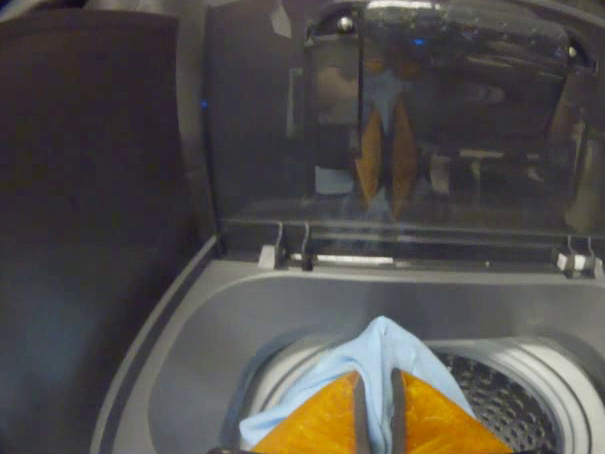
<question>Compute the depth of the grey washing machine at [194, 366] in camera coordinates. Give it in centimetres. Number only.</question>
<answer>19.8</answer>
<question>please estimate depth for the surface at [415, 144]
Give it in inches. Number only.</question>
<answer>8.0</answer>
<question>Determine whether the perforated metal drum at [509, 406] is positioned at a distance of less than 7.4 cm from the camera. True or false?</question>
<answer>false</answer>
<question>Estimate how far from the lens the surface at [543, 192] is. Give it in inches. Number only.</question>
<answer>7.5</answer>
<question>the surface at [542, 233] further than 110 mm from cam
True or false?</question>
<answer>true</answer>
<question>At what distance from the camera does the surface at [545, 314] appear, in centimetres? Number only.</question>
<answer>20.4</answer>
